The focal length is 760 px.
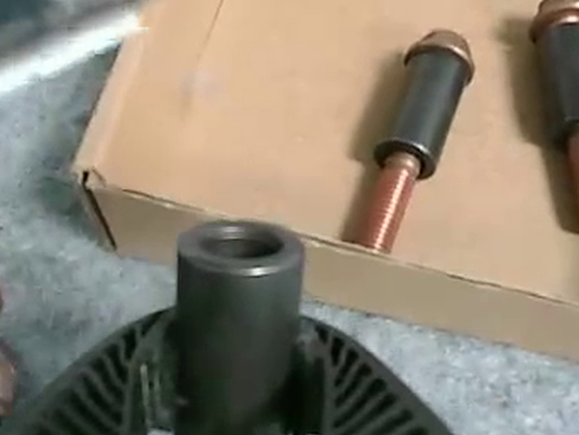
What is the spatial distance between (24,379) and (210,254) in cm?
9.0

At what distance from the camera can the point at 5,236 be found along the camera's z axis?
0.663 feet

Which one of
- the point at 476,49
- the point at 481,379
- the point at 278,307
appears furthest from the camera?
the point at 476,49

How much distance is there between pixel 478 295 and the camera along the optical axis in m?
0.163

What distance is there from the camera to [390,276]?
0.543 ft

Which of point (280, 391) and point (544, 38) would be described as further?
point (544, 38)

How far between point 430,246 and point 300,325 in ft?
0.286

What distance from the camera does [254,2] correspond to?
241mm

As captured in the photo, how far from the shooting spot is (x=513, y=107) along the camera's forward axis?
0.222 meters

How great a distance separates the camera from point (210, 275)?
10.6cm

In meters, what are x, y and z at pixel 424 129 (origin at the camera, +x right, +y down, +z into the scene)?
(0.036, -0.023, 0.201)

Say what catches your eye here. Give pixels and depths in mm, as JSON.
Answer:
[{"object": "box", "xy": [226, 56], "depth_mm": 230}, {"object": "upright black sleeve", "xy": [237, 325], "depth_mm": 108}]

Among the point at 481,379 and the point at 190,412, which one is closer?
the point at 190,412

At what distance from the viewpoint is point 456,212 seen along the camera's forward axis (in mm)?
205

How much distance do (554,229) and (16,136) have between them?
15.1 centimetres

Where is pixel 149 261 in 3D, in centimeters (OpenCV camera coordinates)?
(-3.6, 1.1, 19.7)

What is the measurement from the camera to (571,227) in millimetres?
203

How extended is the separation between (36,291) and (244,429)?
0.329ft
